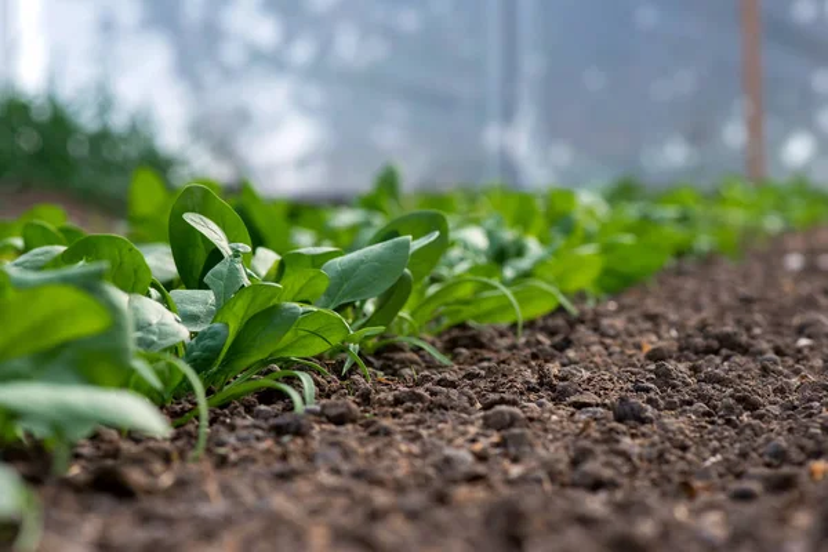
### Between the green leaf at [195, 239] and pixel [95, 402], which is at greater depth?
The green leaf at [195, 239]

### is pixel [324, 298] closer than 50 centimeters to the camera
No

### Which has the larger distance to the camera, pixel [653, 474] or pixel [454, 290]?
Pixel [454, 290]

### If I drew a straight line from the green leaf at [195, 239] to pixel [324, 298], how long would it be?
7.2 centimeters

